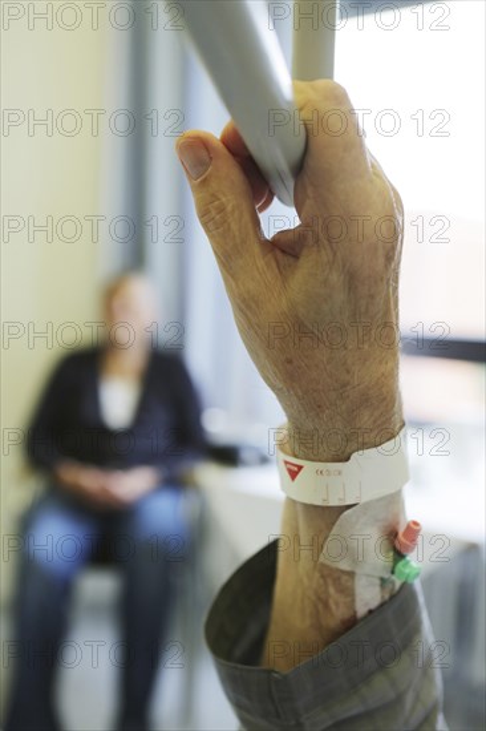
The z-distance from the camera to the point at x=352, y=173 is 0.9 metres.
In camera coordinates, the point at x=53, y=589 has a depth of 2.7 metres.
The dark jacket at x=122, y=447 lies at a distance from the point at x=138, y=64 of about 1.3 metres.
